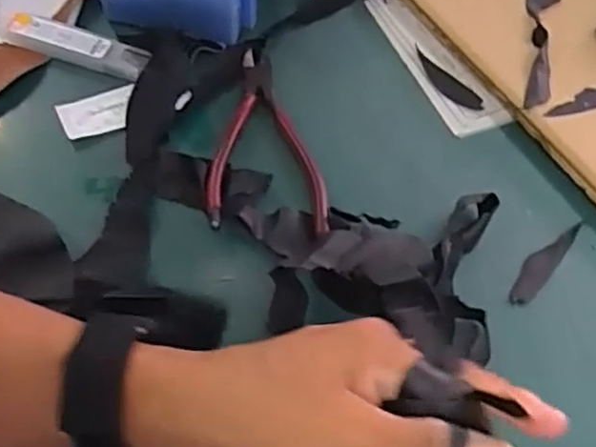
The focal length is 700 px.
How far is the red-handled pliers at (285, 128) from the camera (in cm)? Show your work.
Edge pixels: (250, 49), (323, 239)
Real span across the line of sight ≈ 13.5 cm
Span in the image = √((323 − 250)² + (239 − 49)²) = 204 px
Distance = focal length × real span ÷ span in the image = 700 × 13.5 ÷ 204 = 46.3 cm
